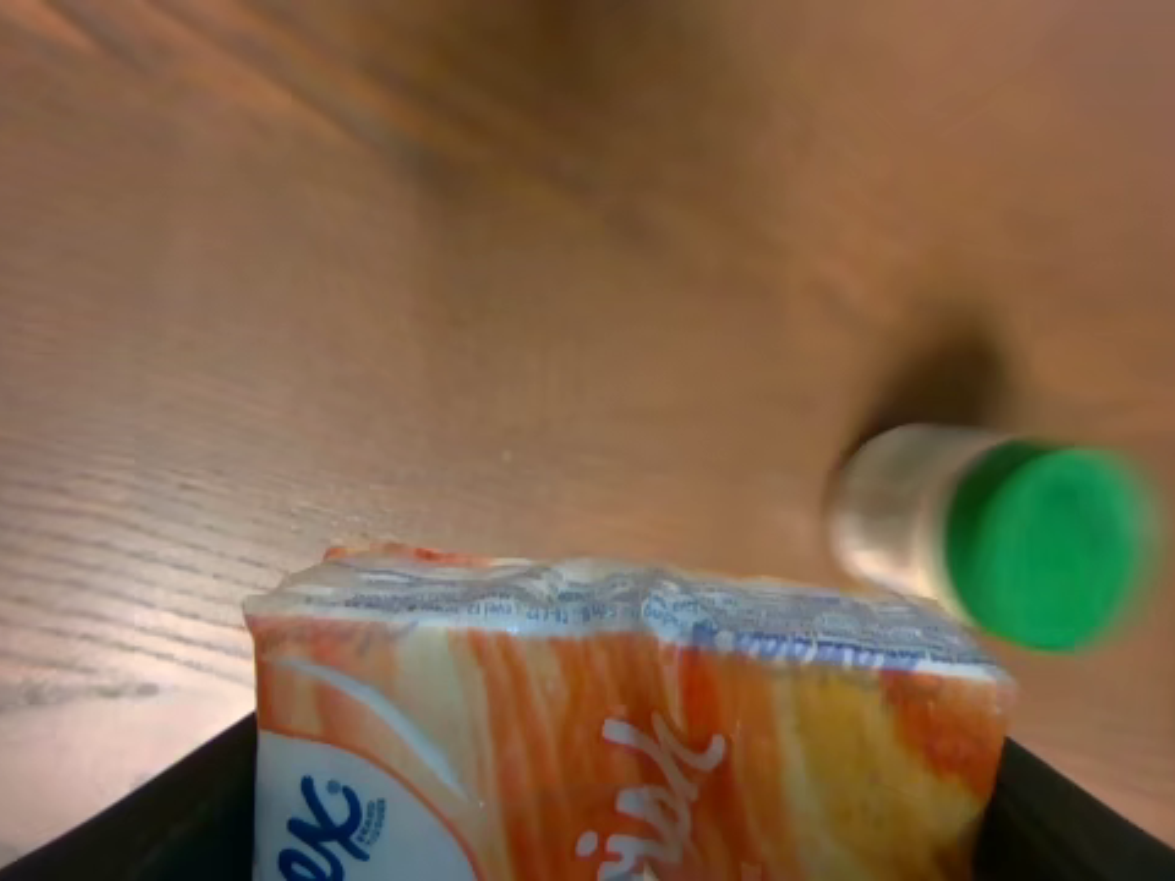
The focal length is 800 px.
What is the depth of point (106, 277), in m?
0.234
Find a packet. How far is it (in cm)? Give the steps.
Location: (600, 720)
Opposite edges: (258, 713), (1007, 713)
Apparent size = 1007 - 258 = 749 px
Real size ≈ 6.4 cm
Distance from the camera = focal length × real size / apparent size = 800 × 6.4 / 749 = 6.8 cm
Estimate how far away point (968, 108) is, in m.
0.311
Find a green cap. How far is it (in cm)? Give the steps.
Location: (1048, 537)
Opposite edges: (1032, 648), (1059, 449)
Apparent size = √((1059 - 1032)² + (648 - 449)²) = 201 px
Real size ≈ 6.2 cm
Distance from the camera = focal length × real size / apparent size = 800 × 6.2 / 201 = 24.7 cm
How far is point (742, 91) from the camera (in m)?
0.284
